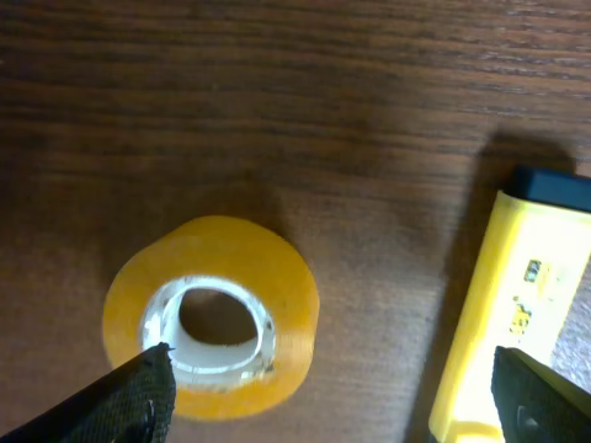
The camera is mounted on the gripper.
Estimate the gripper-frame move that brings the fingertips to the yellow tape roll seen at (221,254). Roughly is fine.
left 3 cm; up 2 cm; forward 1 cm
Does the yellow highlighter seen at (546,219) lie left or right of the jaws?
right
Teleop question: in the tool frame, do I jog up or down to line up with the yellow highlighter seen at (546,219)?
up
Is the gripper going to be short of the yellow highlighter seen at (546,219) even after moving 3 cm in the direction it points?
no
